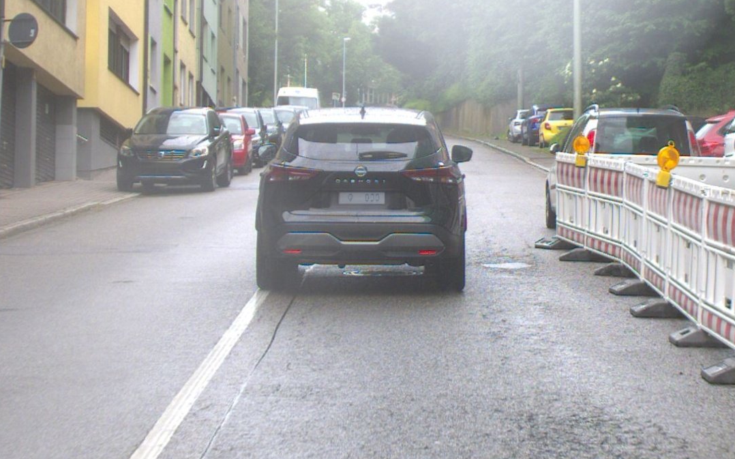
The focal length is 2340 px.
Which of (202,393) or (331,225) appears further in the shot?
(331,225)

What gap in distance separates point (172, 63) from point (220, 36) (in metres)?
14.0

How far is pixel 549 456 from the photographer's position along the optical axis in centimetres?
1094

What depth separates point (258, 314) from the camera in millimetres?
18250

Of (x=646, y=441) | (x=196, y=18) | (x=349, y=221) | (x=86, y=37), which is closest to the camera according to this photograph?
(x=646, y=441)

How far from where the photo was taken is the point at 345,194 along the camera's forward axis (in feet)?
62.4

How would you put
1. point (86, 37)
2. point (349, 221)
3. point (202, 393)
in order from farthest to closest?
point (86, 37) → point (349, 221) → point (202, 393)

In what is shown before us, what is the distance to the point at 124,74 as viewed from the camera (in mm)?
53205

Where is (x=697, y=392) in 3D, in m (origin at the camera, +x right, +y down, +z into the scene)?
(1.89, 0.93, 13.46)

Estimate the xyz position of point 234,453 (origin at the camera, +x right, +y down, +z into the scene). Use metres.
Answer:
(-0.63, 1.05, 11.09)

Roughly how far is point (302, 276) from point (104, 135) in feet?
109

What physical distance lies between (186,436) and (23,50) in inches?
1256

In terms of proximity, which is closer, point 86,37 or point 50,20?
point 50,20

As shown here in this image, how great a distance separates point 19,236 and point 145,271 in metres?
6.82

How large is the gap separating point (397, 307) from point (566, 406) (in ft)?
21.9

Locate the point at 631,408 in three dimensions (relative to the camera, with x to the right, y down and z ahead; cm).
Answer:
(135, 91, 1197)

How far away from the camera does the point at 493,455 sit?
10897mm

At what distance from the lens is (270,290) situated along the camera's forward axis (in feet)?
66.1

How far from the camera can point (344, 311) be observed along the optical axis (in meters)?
19.1

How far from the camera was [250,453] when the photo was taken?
11056 millimetres

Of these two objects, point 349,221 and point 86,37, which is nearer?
point 349,221

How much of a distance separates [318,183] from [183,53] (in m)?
47.8

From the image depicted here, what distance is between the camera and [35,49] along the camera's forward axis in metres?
42.5
